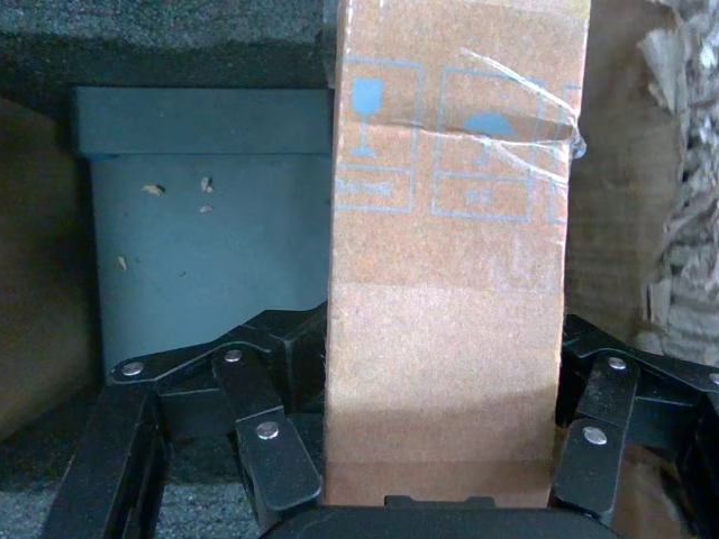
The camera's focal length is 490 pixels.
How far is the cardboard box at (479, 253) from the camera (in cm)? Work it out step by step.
True size ≈ 5.2 cm
Edge pixels: (331, 248), (564, 256)
Size in the image = √((564 − 331)² + (256 − 248)²) = 233 px
Distance from the camera = focal length × true size / size in the image = 490 × 5.2 / 233 = 10.9 cm
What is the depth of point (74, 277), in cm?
32.4
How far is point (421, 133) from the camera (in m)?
0.104
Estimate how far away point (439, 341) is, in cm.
10.9
